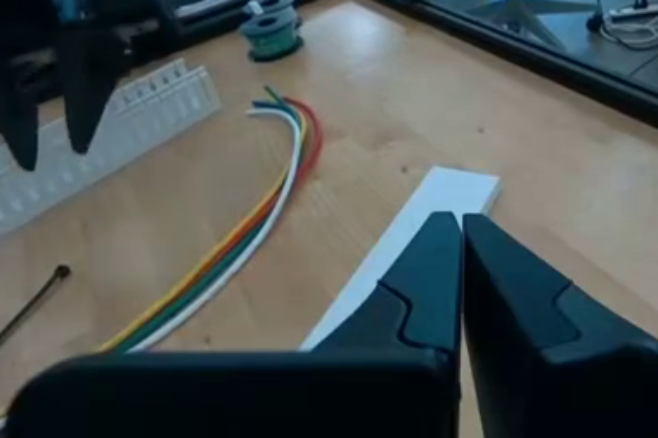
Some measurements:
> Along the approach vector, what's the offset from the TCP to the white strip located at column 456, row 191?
24.6 cm
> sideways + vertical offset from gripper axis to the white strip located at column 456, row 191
right by 2.7 cm; down by 10.8 cm
